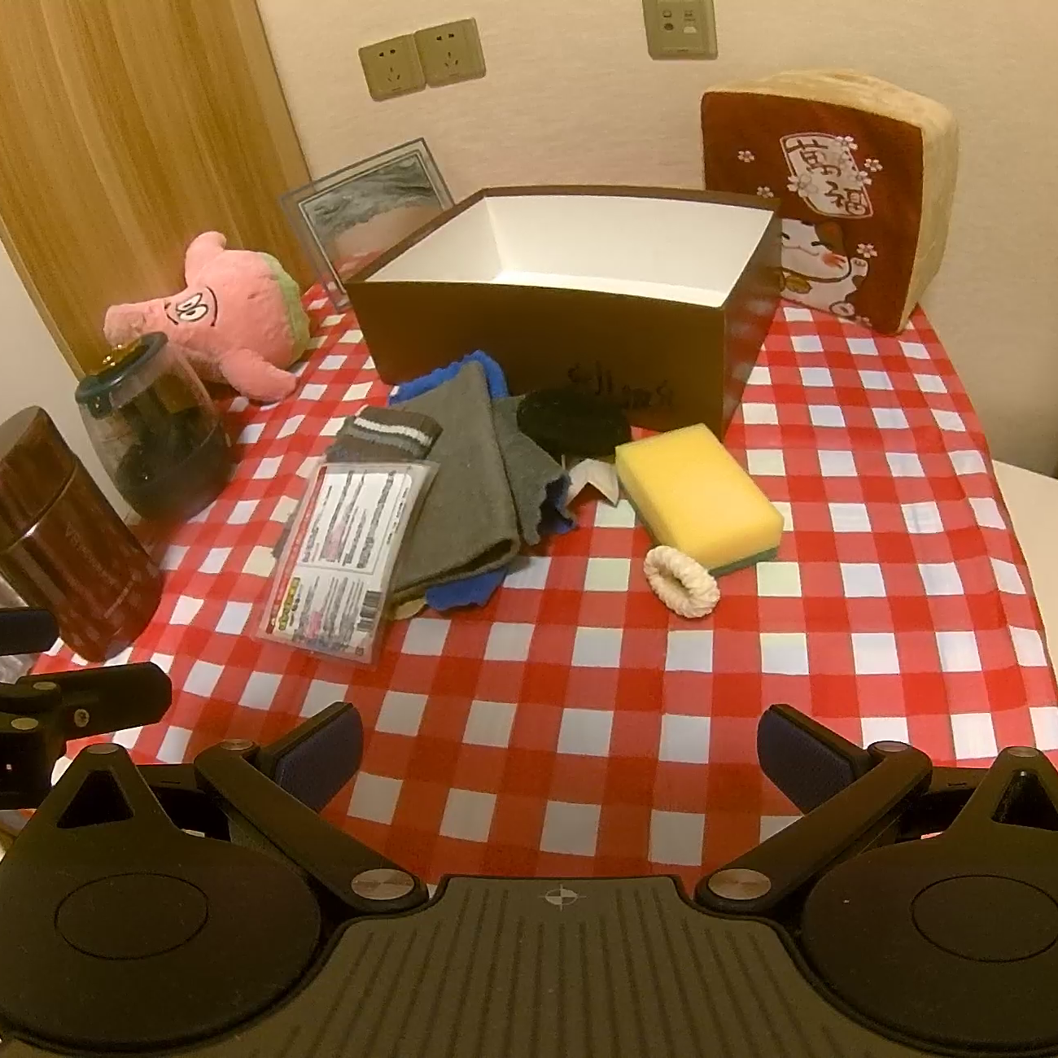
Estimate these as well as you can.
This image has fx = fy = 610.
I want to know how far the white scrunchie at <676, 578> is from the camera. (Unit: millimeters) Around 339 mm
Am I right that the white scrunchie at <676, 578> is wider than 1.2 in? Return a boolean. True
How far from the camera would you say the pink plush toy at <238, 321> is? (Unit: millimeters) Around 526 mm
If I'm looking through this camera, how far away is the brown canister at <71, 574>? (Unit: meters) Around 0.346 m
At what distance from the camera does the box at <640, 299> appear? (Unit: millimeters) Around 374 mm
